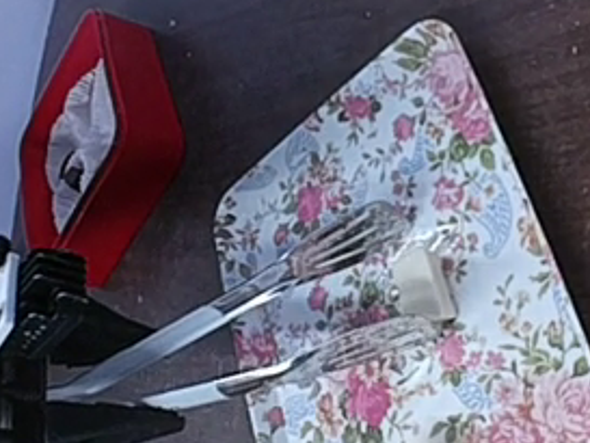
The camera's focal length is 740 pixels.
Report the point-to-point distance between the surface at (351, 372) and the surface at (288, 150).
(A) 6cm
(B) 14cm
B
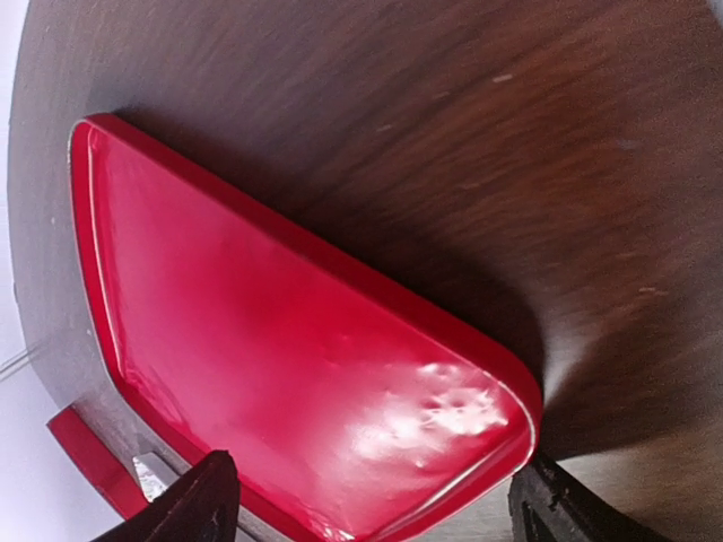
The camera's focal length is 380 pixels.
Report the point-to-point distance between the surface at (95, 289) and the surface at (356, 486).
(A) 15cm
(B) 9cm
A
